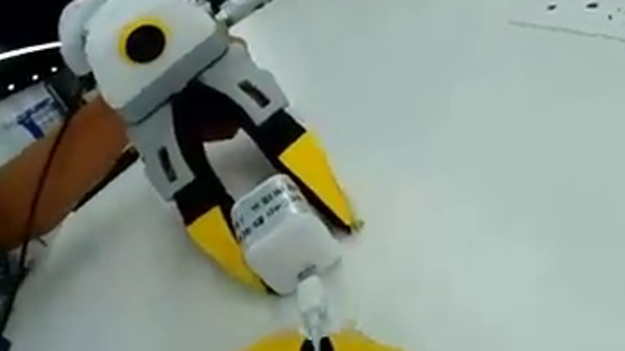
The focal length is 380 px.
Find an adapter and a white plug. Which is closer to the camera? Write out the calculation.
Adapter: at (276, 225), depth ≈ 15.4 cm
White plug: at (312, 317), depth ≈ 13.2 cm
Depths: 13.2 < 15.4
Answer: white plug
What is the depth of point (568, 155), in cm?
13.8
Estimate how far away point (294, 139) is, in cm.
18.9
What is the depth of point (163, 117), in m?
0.207
